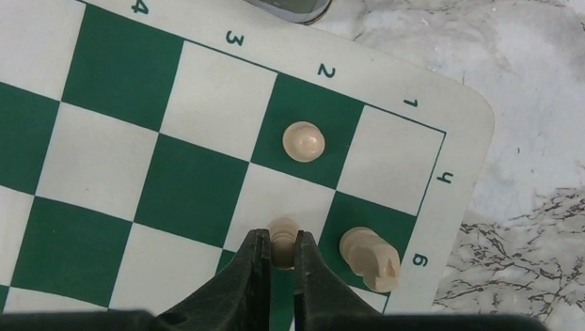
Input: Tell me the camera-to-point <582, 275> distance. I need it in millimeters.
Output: I'd say 183 mm.
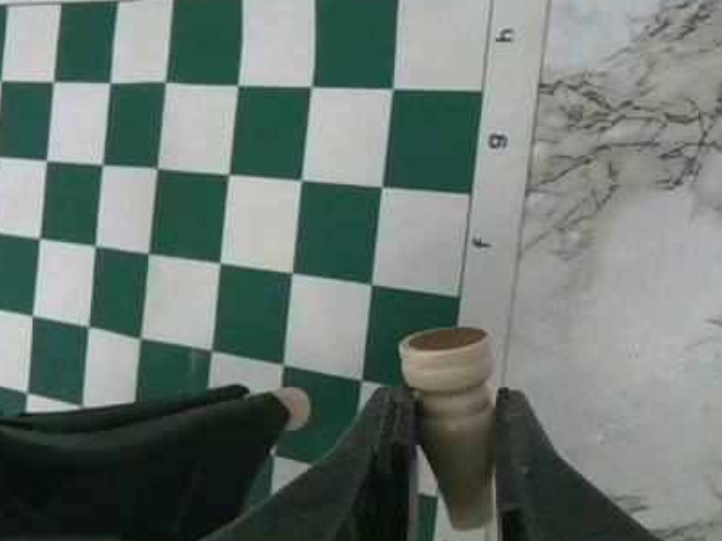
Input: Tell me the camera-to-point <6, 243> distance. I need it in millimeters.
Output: I'd say 413 mm.
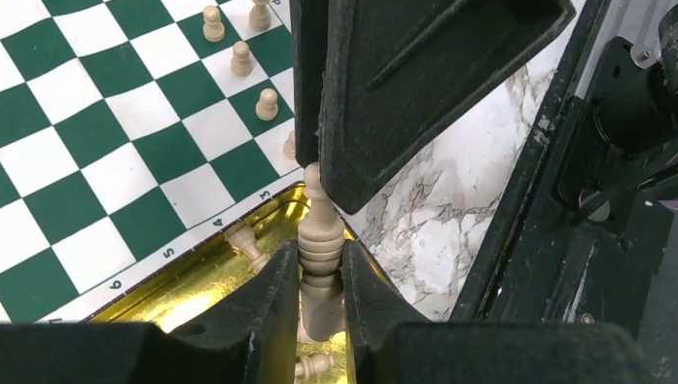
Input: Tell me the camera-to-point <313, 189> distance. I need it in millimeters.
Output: I'd say 135 mm.
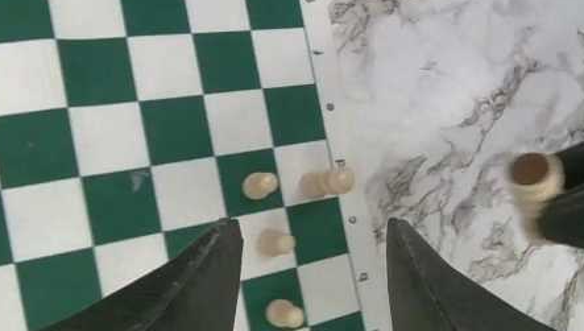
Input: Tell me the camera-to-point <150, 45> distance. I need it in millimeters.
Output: I'd say 332 mm.
